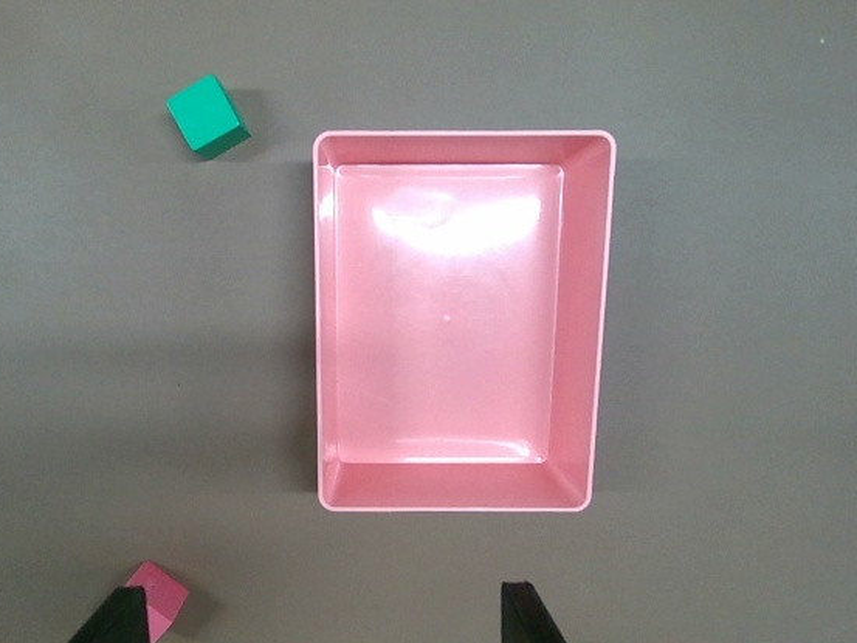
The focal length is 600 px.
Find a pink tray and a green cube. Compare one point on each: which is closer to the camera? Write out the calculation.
Pink tray: at (462, 240), depth ≈ 58.0 cm
Green cube: at (203, 112), depth ≈ 51.8 cm
Comparison: 51.8 < 58.0
Answer: green cube
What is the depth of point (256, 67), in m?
0.554
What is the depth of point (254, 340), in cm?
60.6
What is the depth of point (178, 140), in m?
0.569
